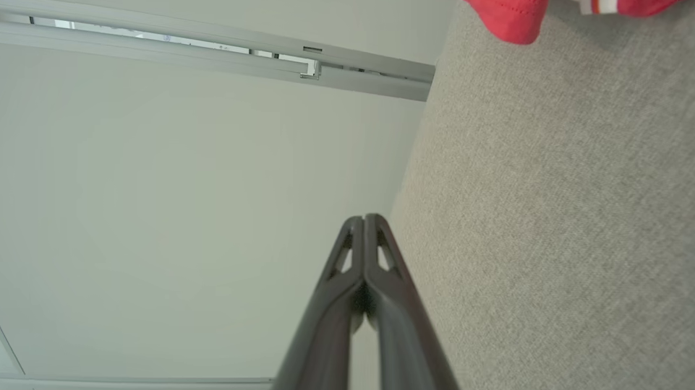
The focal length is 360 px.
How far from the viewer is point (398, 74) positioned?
0.704 metres

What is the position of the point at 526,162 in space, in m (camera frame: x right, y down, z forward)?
(0.101, -0.018, 0.199)

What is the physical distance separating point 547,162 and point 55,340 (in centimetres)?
129.5

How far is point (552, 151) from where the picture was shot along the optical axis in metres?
0.180

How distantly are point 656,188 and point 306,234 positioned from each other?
791 millimetres

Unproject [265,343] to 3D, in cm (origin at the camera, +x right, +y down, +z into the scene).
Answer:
(-24.9, 45.0, 107.7)

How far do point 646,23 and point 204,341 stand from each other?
1170 millimetres

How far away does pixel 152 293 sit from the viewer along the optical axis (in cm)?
93.3

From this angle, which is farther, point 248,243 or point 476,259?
point 248,243

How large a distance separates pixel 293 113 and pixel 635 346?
67.0 centimetres

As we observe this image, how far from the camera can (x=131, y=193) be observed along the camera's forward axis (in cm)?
77.9

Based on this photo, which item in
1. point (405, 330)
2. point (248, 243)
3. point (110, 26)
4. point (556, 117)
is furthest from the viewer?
point (248, 243)

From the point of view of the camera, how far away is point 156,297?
94.0 cm

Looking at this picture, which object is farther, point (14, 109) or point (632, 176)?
point (14, 109)

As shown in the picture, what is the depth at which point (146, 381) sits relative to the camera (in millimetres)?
1122

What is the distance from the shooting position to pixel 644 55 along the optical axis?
136 millimetres

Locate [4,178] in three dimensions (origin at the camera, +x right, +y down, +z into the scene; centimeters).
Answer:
(-71.8, -3.6, 72.9)

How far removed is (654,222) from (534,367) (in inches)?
3.72

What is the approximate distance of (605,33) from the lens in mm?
155

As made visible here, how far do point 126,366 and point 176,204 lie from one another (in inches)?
25.04

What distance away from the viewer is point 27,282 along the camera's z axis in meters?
0.875

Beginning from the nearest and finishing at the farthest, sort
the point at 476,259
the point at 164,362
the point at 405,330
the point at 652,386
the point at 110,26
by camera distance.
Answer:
the point at 405,330
the point at 652,386
the point at 476,259
the point at 110,26
the point at 164,362

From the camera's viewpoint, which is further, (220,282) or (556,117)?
(220,282)
